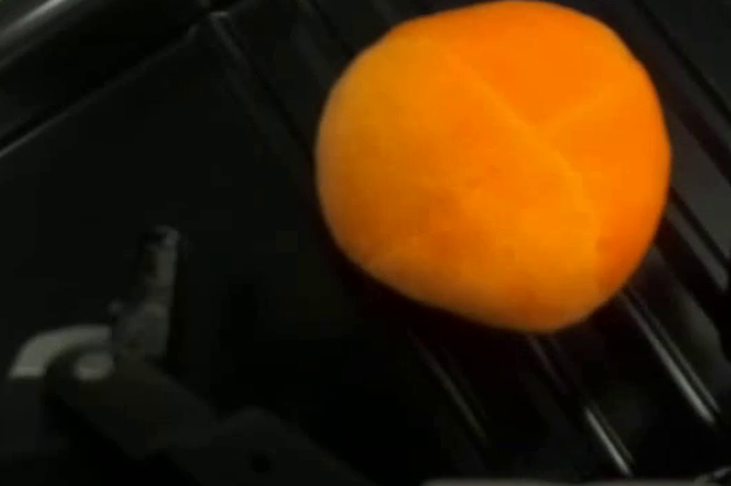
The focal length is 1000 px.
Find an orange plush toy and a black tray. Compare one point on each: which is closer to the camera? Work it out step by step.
Orange plush toy: pixel (503, 167), depth: about 14.7 cm
Black tray: pixel (62, 3), depth: about 18.2 cm
Comparison: 14.7 < 18.2
Closer: orange plush toy
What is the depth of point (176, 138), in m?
0.20
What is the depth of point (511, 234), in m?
0.15
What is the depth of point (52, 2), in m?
0.18
